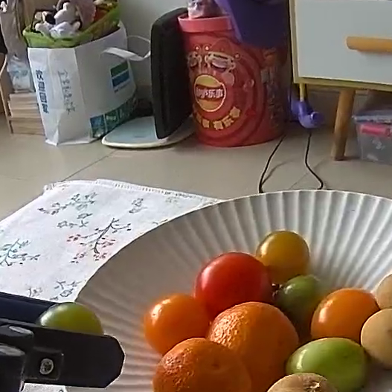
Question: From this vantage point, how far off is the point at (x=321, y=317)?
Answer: 0.24 metres.

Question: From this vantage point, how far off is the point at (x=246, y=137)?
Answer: 1.38 metres.

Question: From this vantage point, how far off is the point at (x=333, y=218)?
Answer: 0.31 metres.

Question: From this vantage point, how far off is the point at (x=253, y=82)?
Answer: 1.34 metres.

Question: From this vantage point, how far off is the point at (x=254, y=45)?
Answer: 1.27 metres.

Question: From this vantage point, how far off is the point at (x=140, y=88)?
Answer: 1.70 metres.

